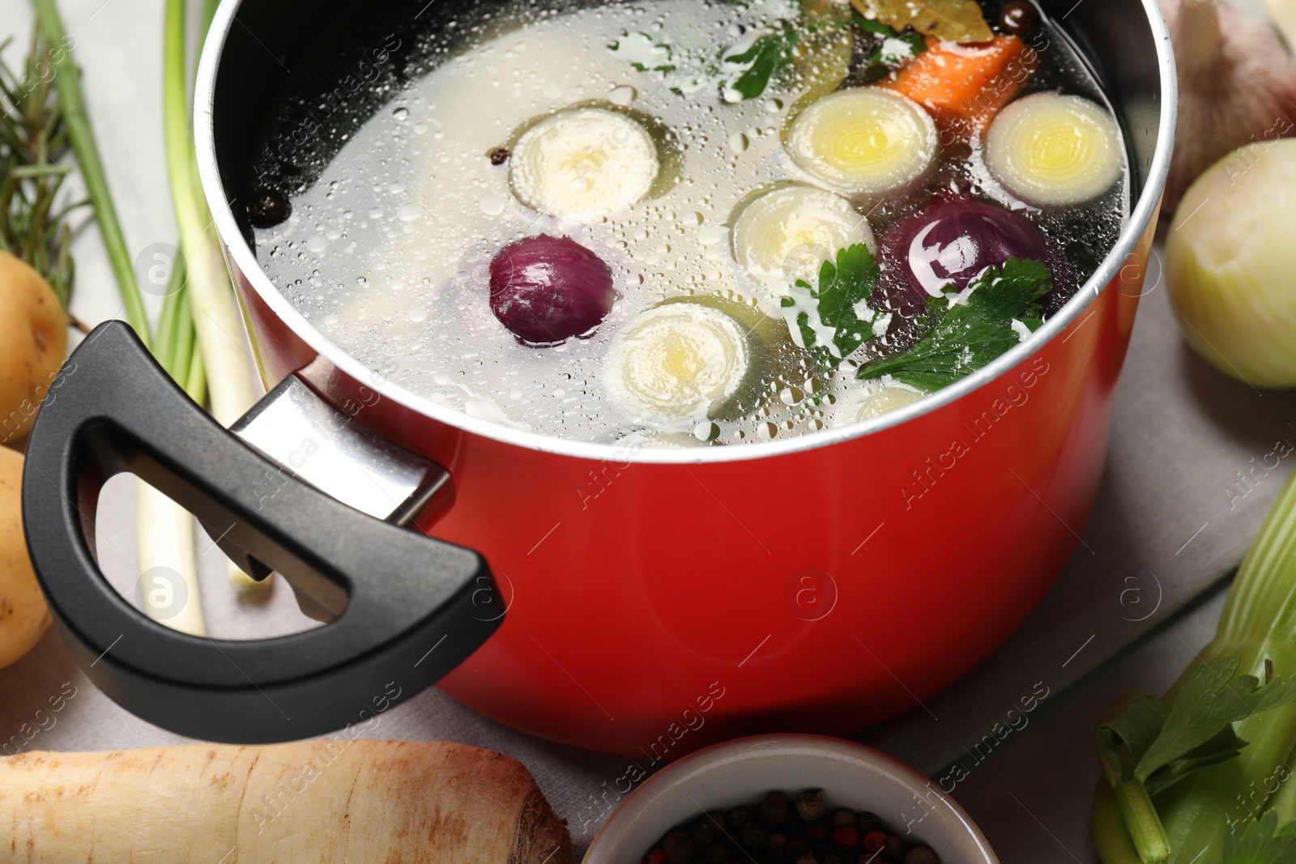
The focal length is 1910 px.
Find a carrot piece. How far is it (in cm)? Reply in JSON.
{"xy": [965, 83], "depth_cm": 43.7}
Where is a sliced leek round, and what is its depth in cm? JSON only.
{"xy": [863, 142], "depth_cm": 42.6}
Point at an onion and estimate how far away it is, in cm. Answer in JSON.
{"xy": [956, 245], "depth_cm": 40.2}
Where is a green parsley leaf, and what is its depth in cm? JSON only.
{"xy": [969, 325], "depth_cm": 39.5}
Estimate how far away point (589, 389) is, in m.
0.395
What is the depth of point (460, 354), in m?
0.398
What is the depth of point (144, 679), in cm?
32.5
